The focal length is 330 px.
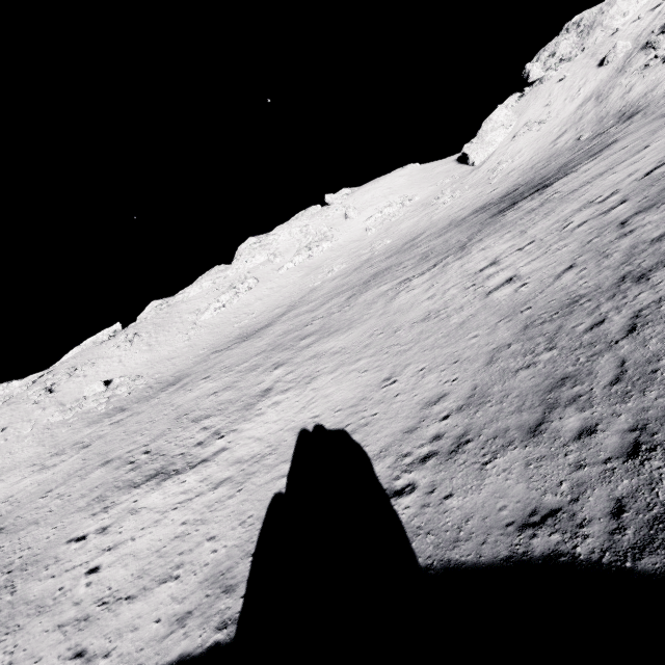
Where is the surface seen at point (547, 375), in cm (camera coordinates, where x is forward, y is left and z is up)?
(990, -639, -128)

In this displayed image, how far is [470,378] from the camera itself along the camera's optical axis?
12.3 meters

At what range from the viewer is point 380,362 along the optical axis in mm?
17656

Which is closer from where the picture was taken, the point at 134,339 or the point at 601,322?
the point at 601,322

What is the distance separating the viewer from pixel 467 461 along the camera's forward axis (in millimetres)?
9203

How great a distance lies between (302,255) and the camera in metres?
60.6

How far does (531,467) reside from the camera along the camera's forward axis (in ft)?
25.7

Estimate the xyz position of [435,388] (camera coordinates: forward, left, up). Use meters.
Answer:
(13.04, -4.05, -2.18)

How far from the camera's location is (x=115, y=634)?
34.7ft

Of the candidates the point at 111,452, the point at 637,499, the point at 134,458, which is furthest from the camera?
the point at 111,452

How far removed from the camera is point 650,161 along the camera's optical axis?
1653 centimetres

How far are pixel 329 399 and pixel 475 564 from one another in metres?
11.1

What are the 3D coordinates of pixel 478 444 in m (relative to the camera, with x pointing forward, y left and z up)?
(9.47, -4.16, -3.18)

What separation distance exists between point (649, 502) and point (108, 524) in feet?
68.5

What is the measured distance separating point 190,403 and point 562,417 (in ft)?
83.5

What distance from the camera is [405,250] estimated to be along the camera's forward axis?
129 ft

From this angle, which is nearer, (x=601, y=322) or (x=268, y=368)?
(x=601, y=322)

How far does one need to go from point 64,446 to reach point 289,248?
49220mm

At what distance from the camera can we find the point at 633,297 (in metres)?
10.1

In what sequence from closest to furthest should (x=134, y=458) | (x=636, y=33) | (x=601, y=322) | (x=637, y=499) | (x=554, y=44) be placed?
(x=637, y=499) → (x=601, y=322) → (x=134, y=458) → (x=636, y=33) → (x=554, y=44)

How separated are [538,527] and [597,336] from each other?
6171mm

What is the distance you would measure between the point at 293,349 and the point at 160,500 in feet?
44.3

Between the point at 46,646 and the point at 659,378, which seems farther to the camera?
the point at 46,646
